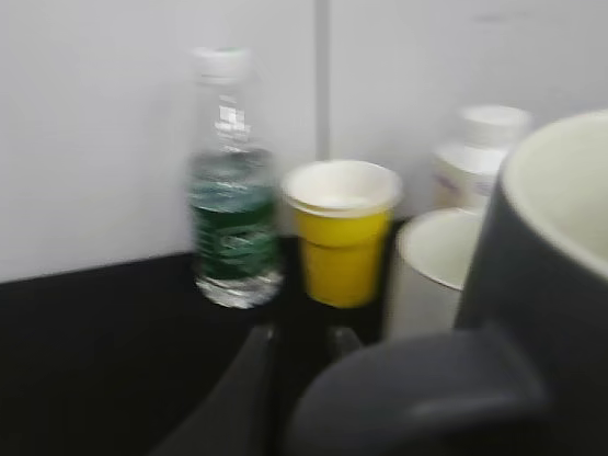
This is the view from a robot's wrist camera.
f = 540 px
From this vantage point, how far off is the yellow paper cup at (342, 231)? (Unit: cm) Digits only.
32.5
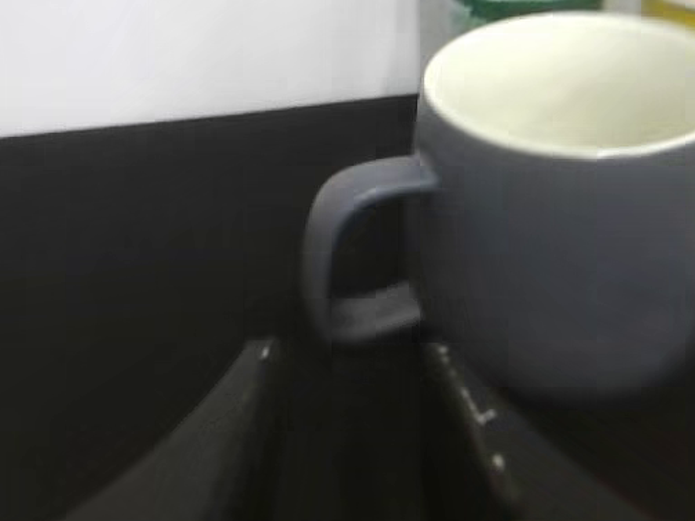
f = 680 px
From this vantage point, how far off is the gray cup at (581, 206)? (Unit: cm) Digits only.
14.9
